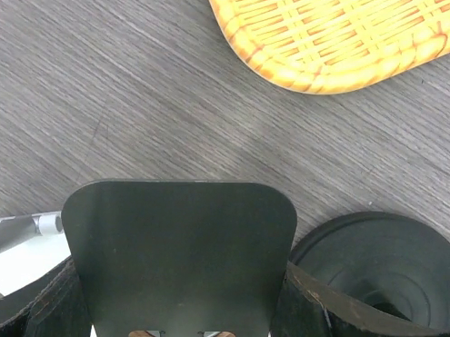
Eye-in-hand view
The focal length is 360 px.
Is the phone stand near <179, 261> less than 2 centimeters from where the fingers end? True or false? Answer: false
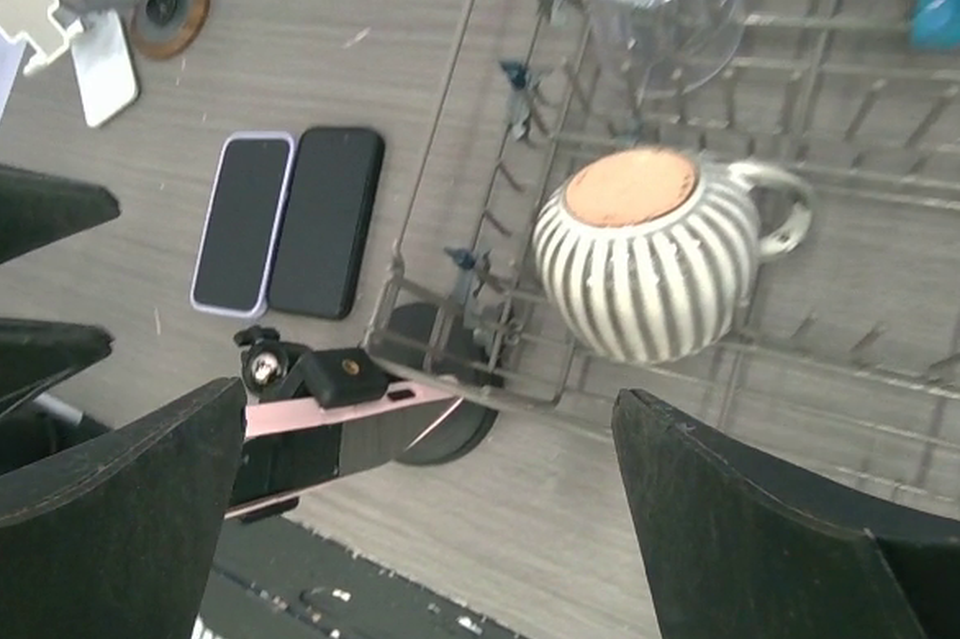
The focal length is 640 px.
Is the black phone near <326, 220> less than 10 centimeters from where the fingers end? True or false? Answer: false
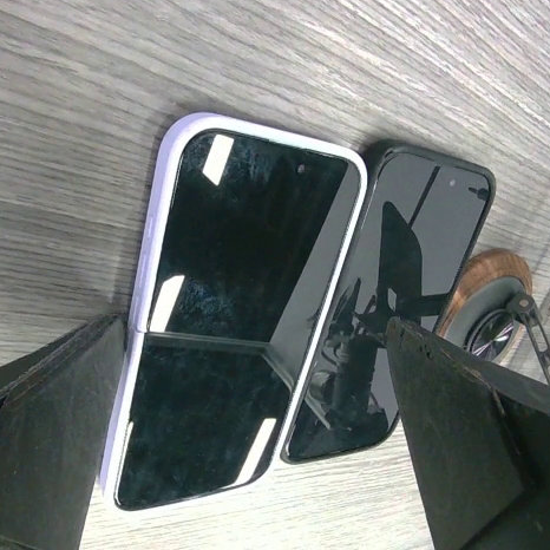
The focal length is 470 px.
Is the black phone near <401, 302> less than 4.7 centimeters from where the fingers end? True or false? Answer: false
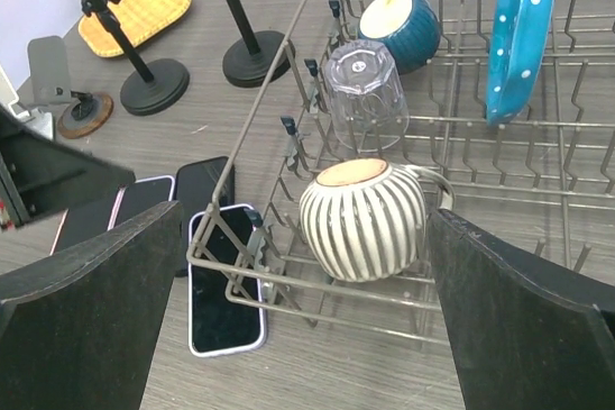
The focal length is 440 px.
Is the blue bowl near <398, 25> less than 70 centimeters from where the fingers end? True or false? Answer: true
